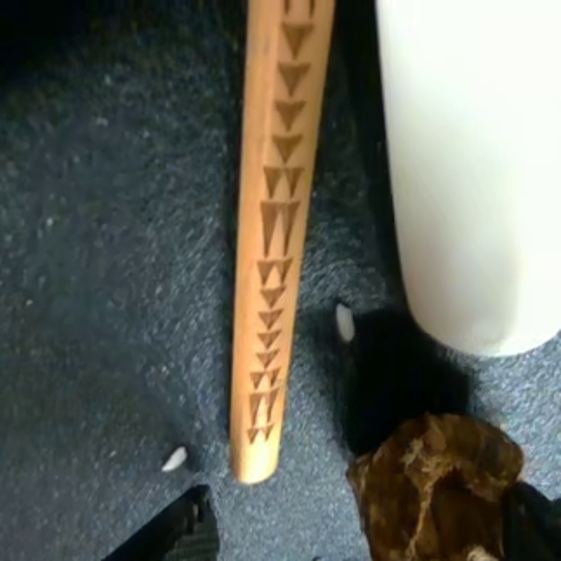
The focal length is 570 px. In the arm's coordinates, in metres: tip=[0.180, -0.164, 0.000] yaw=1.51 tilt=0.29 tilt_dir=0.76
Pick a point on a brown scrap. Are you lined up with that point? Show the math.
Brown scrap: pixel (435, 504)
Going straight down, the gripper lands at: (359, 513)
Offset right in the picture ≈ 0.012 m
Offset up in the picture ≈ 0.005 m
Picture right, in the arm's axes = (cos(yaw), sin(yaw)) = (cos(1.51), sin(1.51)) = (0.061, 0.998)
Picture up, in the arm's axes = (-sin(yaw), cos(yaw)) = (-0.998, 0.061)
Move = offset right × picture right + offset up × picture up = 0.012 × (0.061, 0.998) + 0.005 × (-0.998, 0.061) = (-0.004, 0.012) m
Goal = tip + move = (0.180, -0.164) + (-0.004, 0.012) = (0.176, -0.152) m
Length of the move = √((-0.004)² + 0.012²) = 0.013 m
Lined up (within 0.02 m)? 0.013 < 0.02, so yes
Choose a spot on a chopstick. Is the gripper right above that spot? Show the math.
Chopstick: pixel (271, 226)
Going straight down, the gripper lands at: (359, 513)
Offset right in the picture ≈ -0.009 m
Offset up in the picture ≈ 0.053 m
Picture right, in the arm's axes = (cos(yaw), sin(yaw)) = (cos(1.51), sin(1.51)) = (0.061, 0.998)
Picture up, in the arm's axes = (-sin(yaw), cos(yaw)) = (-0.998, 0.061)
Move = offset right × picture right + offset up × picture up = -0.009 × (0.061, 0.998) + 0.053 × (-0.998, 0.061) = (-0.053, -0.006) m
Goal = tip + move = (0.180, -0.164) + (-0.053, -0.006) = (0.127, -0.170) m
Length of the move = √((-0.053)² + (-0.006)²) = 0.053 m
Lined up (within 0.02 m)? 0.053 ≥ 0.02, so no
